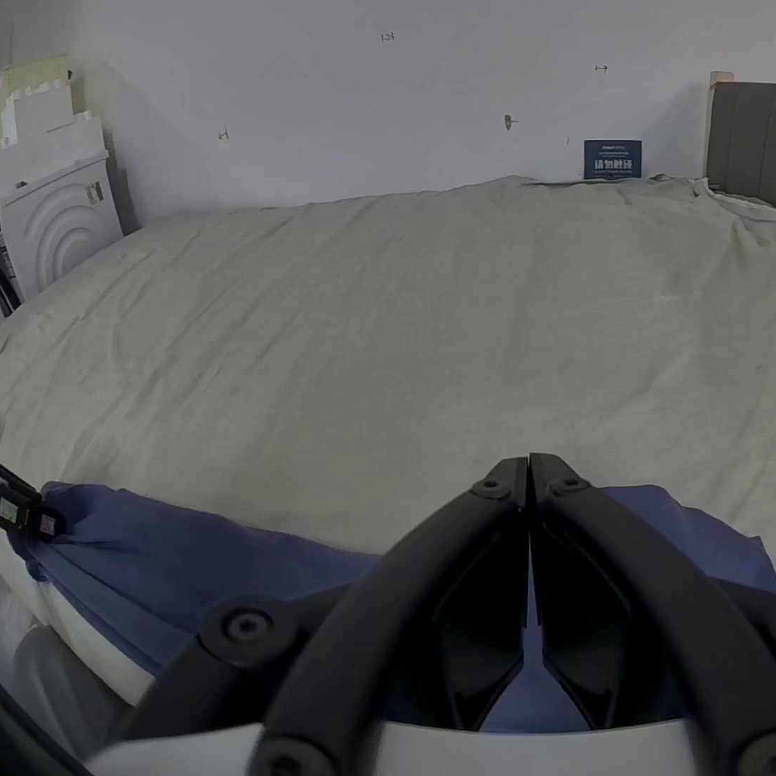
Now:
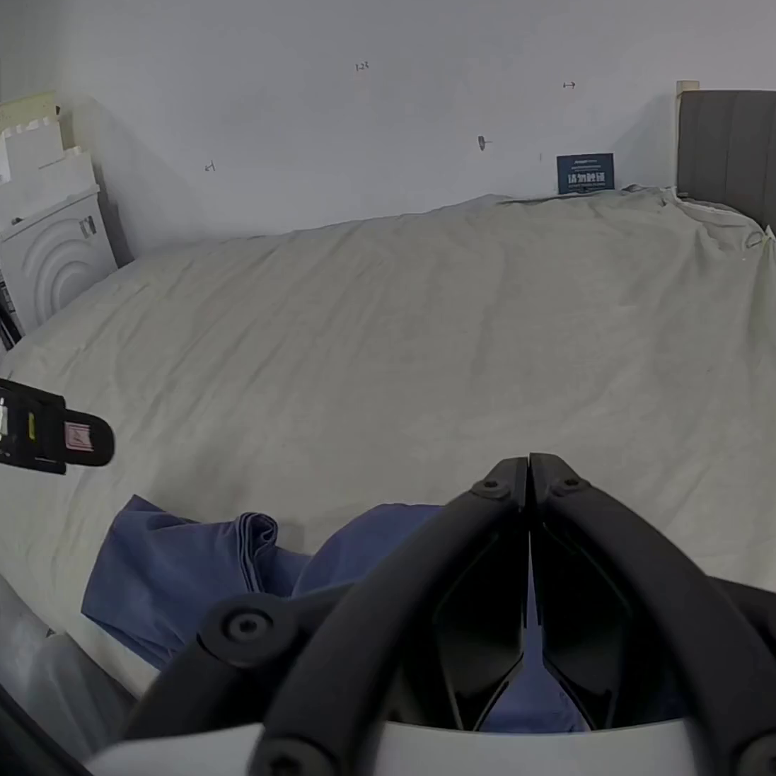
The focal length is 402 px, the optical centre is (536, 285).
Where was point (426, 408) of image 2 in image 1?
[456, 395]
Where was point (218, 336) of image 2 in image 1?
[225, 308]
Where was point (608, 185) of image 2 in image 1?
[635, 173]
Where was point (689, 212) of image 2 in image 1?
[723, 204]
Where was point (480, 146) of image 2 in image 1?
[506, 125]
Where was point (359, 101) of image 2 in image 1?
[383, 73]
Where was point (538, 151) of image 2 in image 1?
[565, 134]
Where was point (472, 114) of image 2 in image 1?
[500, 92]
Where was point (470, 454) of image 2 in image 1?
[508, 449]
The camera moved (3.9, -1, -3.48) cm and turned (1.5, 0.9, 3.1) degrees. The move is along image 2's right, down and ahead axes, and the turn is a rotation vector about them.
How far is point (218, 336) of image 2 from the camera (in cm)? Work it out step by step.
Match in image 1: (225, 308)
Lens distortion: too large to triangulate
Depth by eye ≈ 52.6 cm
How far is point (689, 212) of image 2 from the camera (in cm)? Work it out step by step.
Match in image 1: (723, 204)
Lens distortion: too large to triangulate
Depth by eye ≈ 82.4 cm
